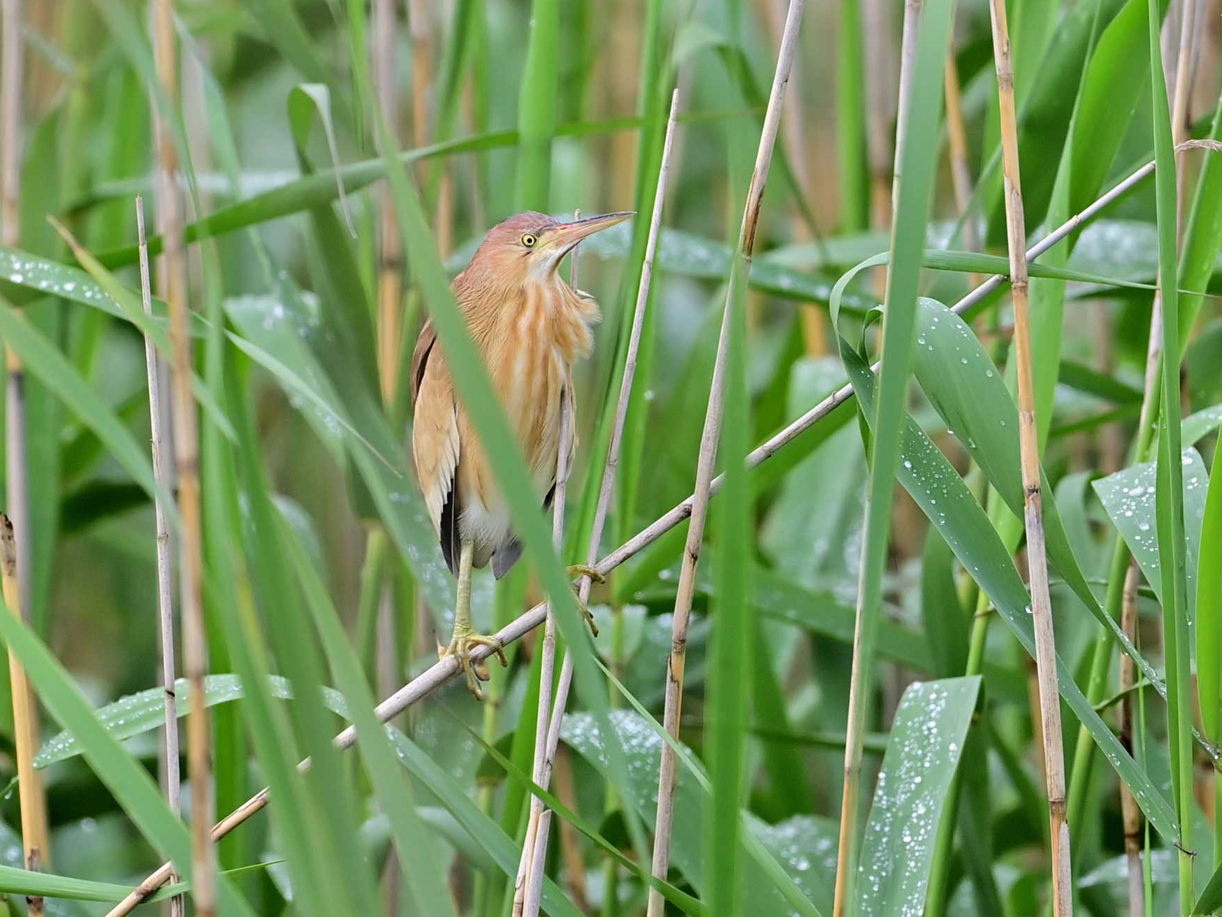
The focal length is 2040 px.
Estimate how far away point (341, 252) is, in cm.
107.9
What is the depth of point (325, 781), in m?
0.777
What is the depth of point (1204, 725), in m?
0.913
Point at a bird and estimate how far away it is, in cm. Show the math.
Position in the image: (522, 384)
Edge pixels: (445, 654), (539, 217)
Apparent size = √((539 - 445)² + (654 - 217)²) = 447 px
True size ≈ 27.0 cm
Distance = focal length · true size / apparent size = 2040 · 27.0 / 447 = 123.2 cm
